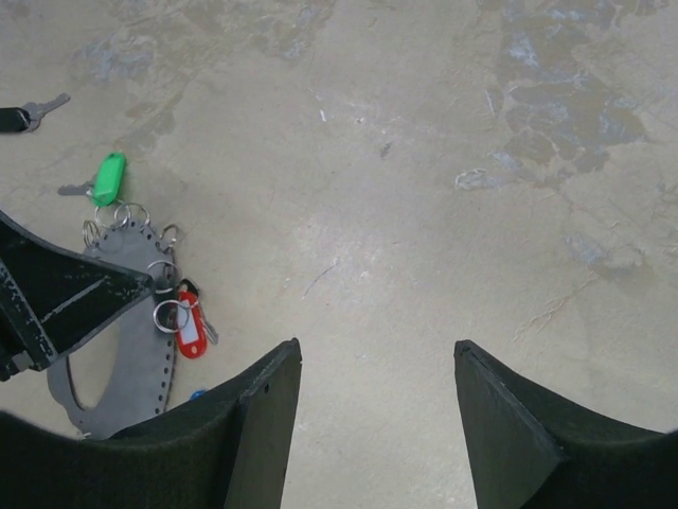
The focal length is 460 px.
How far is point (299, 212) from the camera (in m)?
0.320
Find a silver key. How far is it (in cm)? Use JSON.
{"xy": [36, 110], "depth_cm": 38.3}
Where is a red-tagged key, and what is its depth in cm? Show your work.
Position in the image: (192, 334)
Opposite edges: (191, 293), (191, 357)
Span in pixels = 357 - 293 = 64 px
Physical span ≈ 4.6 cm
Distance from the camera = focal length × physical span / span in pixels = 460 × 4.6 / 64 = 33.1 cm
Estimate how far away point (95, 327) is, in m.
0.270
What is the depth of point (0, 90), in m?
0.396
